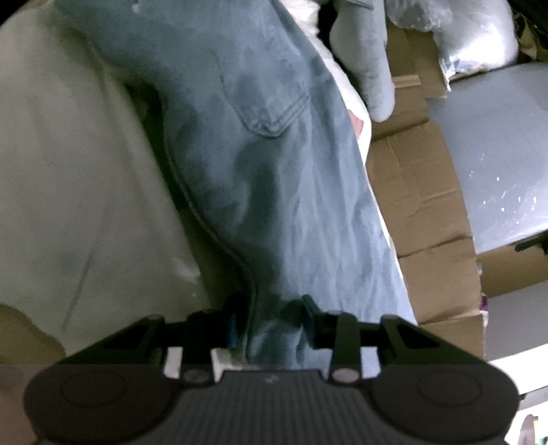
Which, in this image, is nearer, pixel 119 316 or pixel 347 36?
pixel 119 316

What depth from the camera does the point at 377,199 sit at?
55.6 cm

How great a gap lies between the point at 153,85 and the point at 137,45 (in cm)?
2.6

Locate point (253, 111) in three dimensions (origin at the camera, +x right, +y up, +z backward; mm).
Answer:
(-12, 83, -148)

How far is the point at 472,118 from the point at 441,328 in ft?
1.735

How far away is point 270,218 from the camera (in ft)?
0.423

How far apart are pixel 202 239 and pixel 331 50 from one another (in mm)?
387

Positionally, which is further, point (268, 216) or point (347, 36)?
point (347, 36)

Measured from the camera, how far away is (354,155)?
28.9 cm

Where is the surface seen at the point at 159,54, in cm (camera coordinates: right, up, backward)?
(-5.3, 8.8, -8.8)

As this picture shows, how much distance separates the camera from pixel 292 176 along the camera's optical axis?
16.5 centimetres

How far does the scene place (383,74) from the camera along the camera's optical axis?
311mm

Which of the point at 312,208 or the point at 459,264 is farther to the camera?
the point at 459,264

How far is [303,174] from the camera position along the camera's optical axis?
0.188 metres

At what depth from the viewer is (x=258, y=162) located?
0.140 meters

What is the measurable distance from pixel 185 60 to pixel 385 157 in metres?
0.525

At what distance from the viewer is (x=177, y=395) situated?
0.049 meters

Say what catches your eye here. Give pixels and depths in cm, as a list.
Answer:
- white sheet (69,178): 8.2 cm
- jeans (260,178): 13.6 cm
- back pocket (271,99): 16.6 cm
